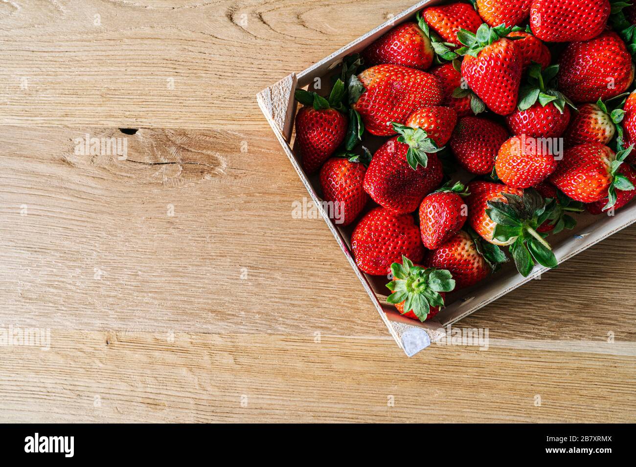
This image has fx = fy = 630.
| measured depth of the strawberry with green leaves at (319, 126) | 13.4 inches |
| Distance (the strawberry with green leaves at (319, 126), the green strawberry calyx at (523, 228)) | 4.7 inches |
| depth reading for the green strawberry calyx at (523, 228) | 12.9 inches |
